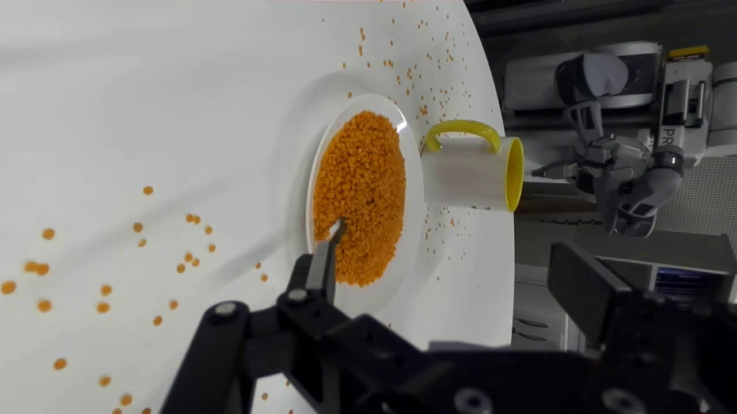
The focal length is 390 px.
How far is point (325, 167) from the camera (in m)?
0.285
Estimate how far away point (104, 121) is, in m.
0.169
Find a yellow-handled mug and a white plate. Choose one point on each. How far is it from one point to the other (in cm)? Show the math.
Yellow-handled mug: at (472, 171), depth ≈ 40.7 cm
White plate: at (364, 299), depth ≈ 34.0 cm
Offset across the image ≈ 16.2 cm
Depth offset = 40.7 - 34.0 = 6.7 cm
Straight-line distance = sqrt(offset across the image^2 + depth offset^2) = sqrt(16.2^2 + 6.7^2) = 17.5 cm
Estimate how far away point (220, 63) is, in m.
0.215
